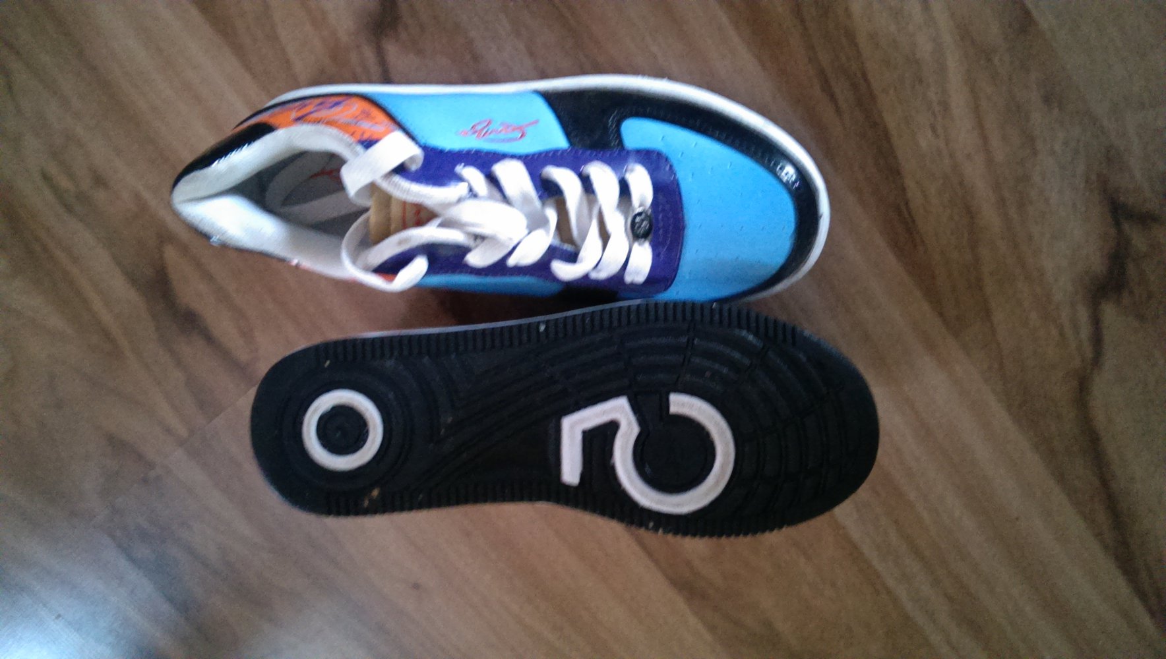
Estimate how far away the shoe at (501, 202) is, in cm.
37.9
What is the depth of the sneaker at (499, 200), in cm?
37.9
